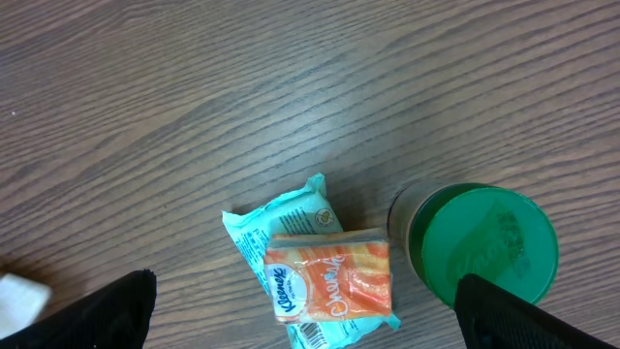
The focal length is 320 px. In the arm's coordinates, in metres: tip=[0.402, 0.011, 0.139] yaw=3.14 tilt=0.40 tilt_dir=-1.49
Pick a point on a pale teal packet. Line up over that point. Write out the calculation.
Pale teal packet: pixel (297, 213)
Spot straight below the gripper: (313, 221)
Offset right in the picture ≈ -0.010 m
Offset up in the picture ≈ 0.005 m
Picture right, in the arm's axes = (cos(yaw), sin(yaw)) = (cos(3.14), sin(3.14)) = (-1.000, 0.002)
Picture up, in the arm's axes = (-sin(yaw), cos(yaw)) = (-0.002, -1.000)
Move = offset right × picture right + offset up × picture up = -0.010 × (-1.000, 0.002) + 0.005 × (-0.002, -1.000) = (0.010, -0.005) m
Target = tip + move = (0.402, 0.011) + (0.010, -0.005) = (0.412, 0.006) m
Length of the move = √(0.010² + (-0.005)²) = 0.011 m
Lined up already (within 0.02 m)? 0.011 < 0.02, so yes
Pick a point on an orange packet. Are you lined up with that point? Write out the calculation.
Orange packet: pixel (325, 269)
Spot straight below the gripper: (313, 221)
Offset right in the picture ≈ 0.008 m
Offset up in the picture ≈ -0.025 m
Picture right, in the arm's axes = (cos(yaw), sin(yaw)) = (cos(3.14), sin(3.14)) = (-1.000, 0.002)
Picture up, in the arm's axes = (-sin(yaw), cos(yaw)) = (-0.002, -1.000)
Move = offset right × picture right + offset up × picture up = 0.008 × (-1.000, 0.002) + (-0.025) × (-0.002, -1.000) = (-0.008, 0.025) m
Target = tip + move = (0.402, 0.011) + (-0.008, 0.025) = (0.394, 0.036) m
Length of the move = √((-0.008)² + 0.025²) = 0.026 m
Lined up (within 0.02 m)? 0.026 ≥ 0.02, so no
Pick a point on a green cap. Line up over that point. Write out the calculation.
Green cap: pixel (489, 237)
Spot straight below the gripper: (313, 221)
Offset right in the picture ≈ 0.087 m
Offset up in the picture ≈ 0.002 m
Picture right, in the arm's axes = (cos(yaw), sin(yaw)) = (cos(3.14), sin(3.14)) = (-1.000, 0.002)
Picture up, in the arm's axes = (-sin(yaw), cos(yaw)) = (-0.002, -1.000)
Move = offset right × picture right + offset up × picture up = 0.087 × (-1.000, 0.002) + 0.002 × (-0.002, -1.000) = (-0.087, -0.002) m
Target = tip + move = (0.402, 0.011) + (-0.087, -0.002) = (0.315, 0.009) m
Length of the move = √((-0.087)² + (-0.002)²) = 0.087 m
Lined up already (within 0.02 m)? 0.087 ≥ 0.02, so no
